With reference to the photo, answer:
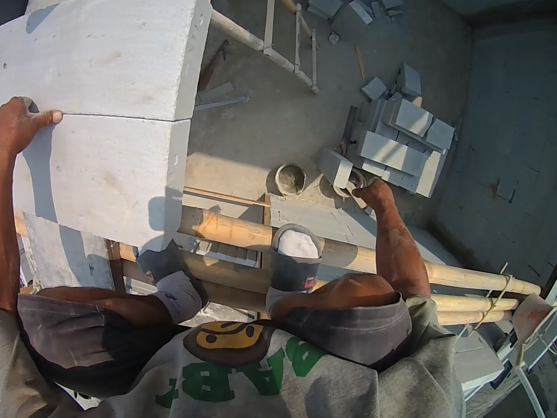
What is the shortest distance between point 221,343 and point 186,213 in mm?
344

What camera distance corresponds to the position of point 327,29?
6.398 feet

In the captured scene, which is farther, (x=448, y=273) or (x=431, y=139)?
(x=431, y=139)

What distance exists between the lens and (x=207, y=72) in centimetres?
200.4

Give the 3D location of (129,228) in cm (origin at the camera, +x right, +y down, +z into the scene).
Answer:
(-22.5, 3.1, 34.5)

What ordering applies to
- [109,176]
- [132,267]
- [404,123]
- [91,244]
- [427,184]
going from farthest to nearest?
[427,184], [404,123], [132,267], [91,244], [109,176]

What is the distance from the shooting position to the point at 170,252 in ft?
1.71

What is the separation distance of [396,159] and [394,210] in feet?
5.36

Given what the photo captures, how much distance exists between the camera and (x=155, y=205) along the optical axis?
335mm

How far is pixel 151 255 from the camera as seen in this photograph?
1.632 ft

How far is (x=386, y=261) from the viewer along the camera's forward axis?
391mm

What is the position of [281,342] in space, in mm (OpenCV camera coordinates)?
(6, 126, 222)

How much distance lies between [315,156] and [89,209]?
7.217 ft

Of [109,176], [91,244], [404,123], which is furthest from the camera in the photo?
[404,123]

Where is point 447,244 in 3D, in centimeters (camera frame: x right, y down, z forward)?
(180.0, 37.9, 228.7)

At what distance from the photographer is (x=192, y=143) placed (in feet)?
7.50

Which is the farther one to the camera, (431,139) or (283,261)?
(431,139)

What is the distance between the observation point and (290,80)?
208.6 cm

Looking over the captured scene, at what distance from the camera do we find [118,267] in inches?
20.85

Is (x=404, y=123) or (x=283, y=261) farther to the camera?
(x=404, y=123)

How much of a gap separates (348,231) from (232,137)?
4.313 feet

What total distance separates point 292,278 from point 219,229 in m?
0.18

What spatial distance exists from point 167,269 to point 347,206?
2244 millimetres
